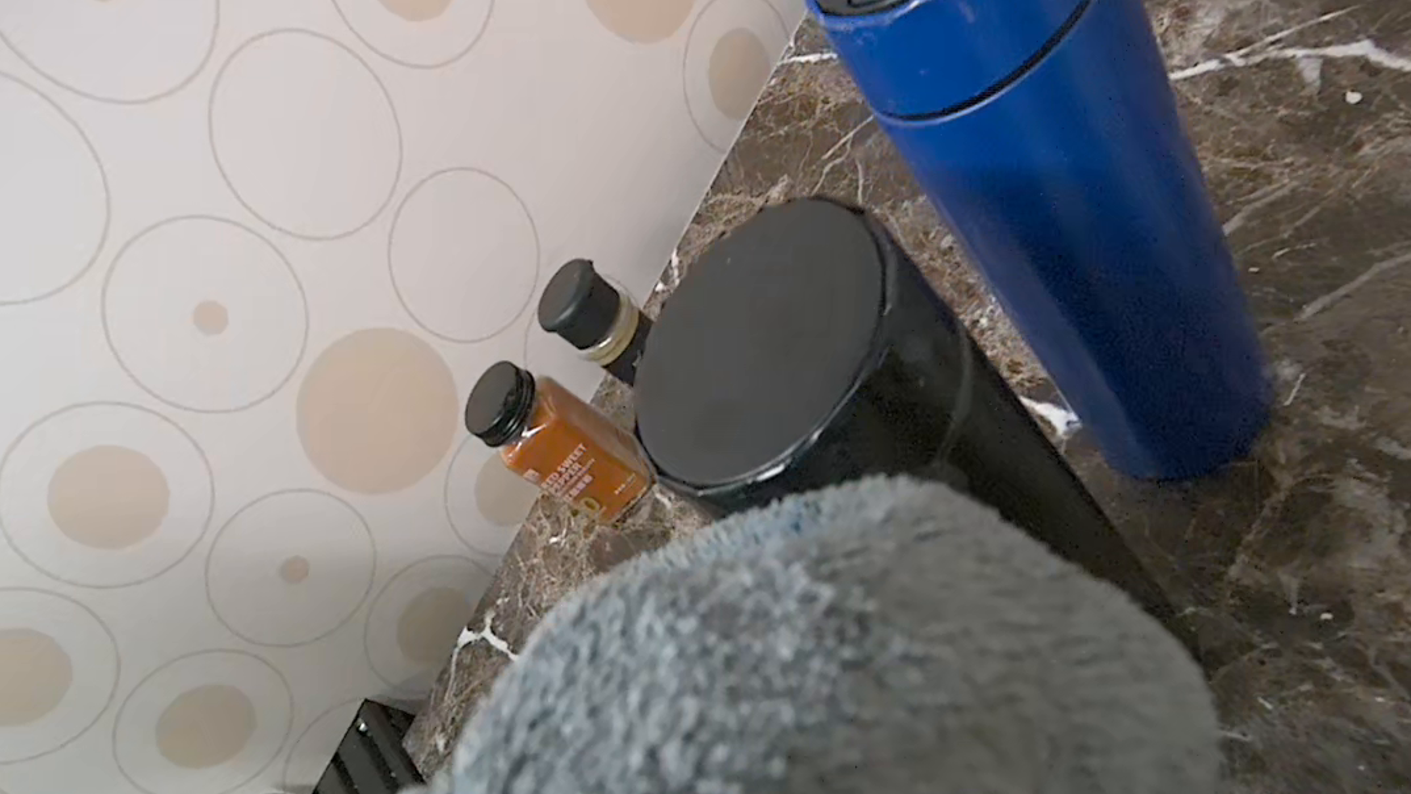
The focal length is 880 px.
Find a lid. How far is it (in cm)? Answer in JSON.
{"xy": [769, 317], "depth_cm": 16.7}
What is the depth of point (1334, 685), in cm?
27.7
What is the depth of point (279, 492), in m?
0.560
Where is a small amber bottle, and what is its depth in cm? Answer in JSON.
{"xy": [568, 448], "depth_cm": 48.1}
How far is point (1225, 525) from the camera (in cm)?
31.4
